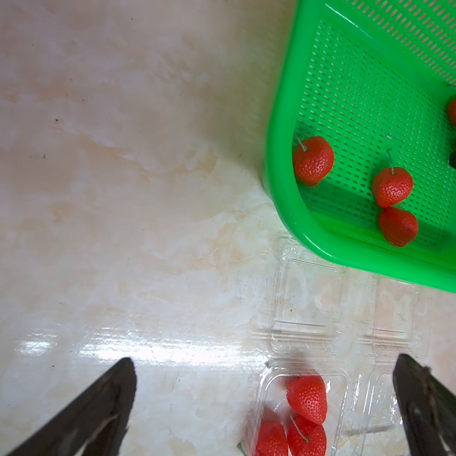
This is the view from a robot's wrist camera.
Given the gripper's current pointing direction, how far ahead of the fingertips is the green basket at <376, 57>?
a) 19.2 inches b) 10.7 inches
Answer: b) 10.7 inches
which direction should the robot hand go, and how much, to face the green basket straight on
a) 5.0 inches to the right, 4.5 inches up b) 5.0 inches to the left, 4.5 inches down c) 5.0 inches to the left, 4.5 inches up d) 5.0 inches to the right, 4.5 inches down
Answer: a) 5.0 inches to the right, 4.5 inches up
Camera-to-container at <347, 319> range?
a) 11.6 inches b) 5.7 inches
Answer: a) 11.6 inches
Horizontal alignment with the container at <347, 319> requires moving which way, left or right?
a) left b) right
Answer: b) right
